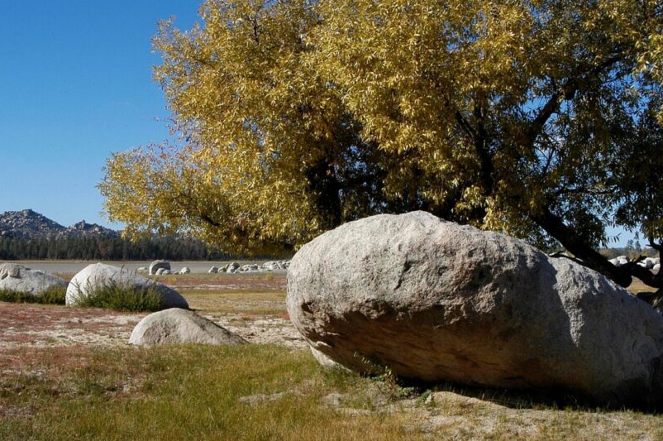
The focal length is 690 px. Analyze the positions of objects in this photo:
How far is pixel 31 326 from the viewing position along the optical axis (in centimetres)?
1773

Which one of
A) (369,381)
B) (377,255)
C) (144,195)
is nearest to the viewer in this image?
(377,255)

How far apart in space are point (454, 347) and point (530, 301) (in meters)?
1.11

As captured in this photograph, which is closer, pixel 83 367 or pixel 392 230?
pixel 392 230

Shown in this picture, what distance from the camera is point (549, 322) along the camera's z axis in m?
8.73

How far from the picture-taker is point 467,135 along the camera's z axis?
46.3ft

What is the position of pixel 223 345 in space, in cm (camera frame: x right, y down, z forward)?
(-236, 273, 1513)

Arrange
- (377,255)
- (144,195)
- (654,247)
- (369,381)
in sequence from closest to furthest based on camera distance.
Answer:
(377,255), (369,381), (654,247), (144,195)

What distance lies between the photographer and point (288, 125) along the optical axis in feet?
50.8

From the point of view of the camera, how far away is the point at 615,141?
14.4 meters

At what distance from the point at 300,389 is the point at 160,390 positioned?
84.3 inches

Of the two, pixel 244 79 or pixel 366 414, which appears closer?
pixel 366 414

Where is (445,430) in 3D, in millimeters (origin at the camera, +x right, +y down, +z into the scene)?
(1395, 2566, 8629)

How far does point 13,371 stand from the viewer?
1090cm

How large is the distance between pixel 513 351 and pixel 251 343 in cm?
863

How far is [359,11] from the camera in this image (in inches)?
560

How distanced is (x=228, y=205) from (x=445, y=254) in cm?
1129

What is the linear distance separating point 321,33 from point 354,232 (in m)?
6.97

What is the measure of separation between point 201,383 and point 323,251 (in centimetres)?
351

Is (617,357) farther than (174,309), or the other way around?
(174,309)

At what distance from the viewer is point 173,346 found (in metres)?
14.5

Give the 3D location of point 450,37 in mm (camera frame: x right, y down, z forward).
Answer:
(2286, -3505, 13308)

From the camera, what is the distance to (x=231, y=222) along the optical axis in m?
18.8
